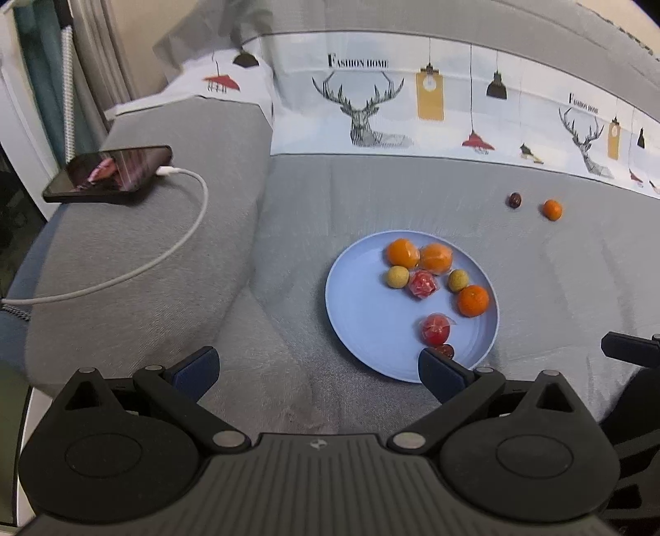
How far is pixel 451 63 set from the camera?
0.503 metres

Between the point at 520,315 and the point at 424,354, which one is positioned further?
the point at 520,315

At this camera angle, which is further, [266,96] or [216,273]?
[266,96]

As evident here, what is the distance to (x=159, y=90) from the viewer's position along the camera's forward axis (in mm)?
739

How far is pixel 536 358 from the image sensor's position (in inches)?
11.34

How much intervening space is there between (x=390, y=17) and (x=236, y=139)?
445 mm

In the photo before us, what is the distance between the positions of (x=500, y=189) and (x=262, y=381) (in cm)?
50.0

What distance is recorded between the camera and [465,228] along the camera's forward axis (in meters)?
0.420

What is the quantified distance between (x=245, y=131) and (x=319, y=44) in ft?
1.028

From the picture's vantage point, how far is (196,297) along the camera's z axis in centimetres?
22.9

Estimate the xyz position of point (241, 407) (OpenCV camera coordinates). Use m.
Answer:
(-0.063, 0.103, 0.217)

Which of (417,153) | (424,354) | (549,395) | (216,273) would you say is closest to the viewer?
(549,395)

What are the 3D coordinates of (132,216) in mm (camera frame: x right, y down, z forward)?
(-165, -52, 227)

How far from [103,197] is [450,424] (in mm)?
303

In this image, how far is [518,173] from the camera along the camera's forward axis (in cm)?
50.3

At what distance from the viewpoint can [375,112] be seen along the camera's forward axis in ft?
1.885

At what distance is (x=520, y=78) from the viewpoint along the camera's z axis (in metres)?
0.490
